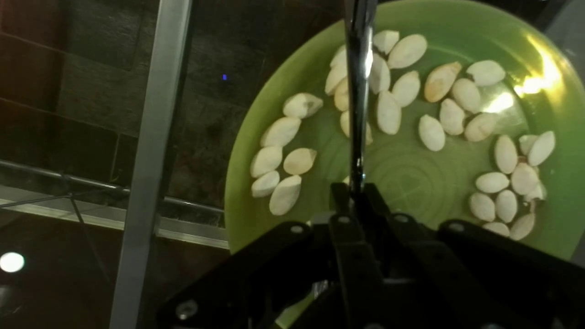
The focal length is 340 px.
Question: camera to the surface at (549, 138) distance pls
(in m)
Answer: About 0.171m.

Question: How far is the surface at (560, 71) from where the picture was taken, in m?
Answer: About 0.153m.

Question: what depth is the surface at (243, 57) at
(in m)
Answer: About 0.850m.

